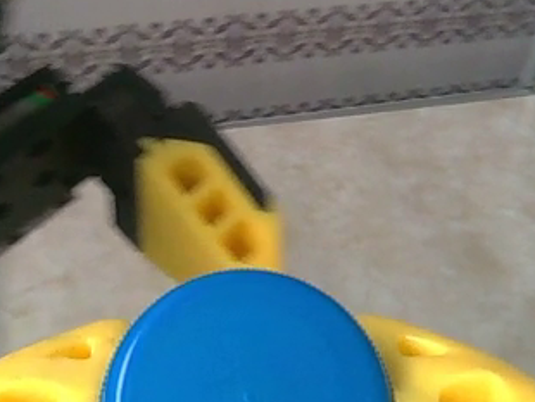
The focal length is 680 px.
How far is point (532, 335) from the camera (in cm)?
55.7
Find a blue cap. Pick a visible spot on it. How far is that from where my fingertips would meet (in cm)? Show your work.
Where the fingertips would meet: at (244, 362), depth ≈ 9.3 cm
Blue cap: at (251, 399), depth ≈ 6.7 cm
Ahead = object depth − fingertip depth = 6.7 − 9.3 = -2.6 cm
Right of the fingertips ≈ 0.0 cm
Down from the fingertips ≈ -0.6 cm
Distance = √(ahead² + right² + down²) = √((-2.6)² + 0.0² + (-0.6)²) = 2.7 cm
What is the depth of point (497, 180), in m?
0.703
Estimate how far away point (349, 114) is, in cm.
82.1
